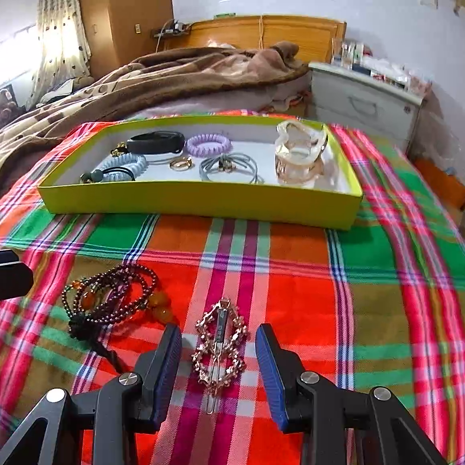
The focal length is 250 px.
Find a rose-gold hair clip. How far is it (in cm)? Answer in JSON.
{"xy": [219, 346], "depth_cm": 12.3}
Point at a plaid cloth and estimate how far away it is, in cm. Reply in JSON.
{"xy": [299, 289], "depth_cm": 14.0}
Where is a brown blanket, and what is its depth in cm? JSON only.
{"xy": [138, 84], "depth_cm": 48.2}
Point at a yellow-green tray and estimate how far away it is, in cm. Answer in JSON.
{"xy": [202, 199], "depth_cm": 16.8}
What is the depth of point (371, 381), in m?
0.10
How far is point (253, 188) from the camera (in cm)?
15.4
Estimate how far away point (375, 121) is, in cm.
56.6
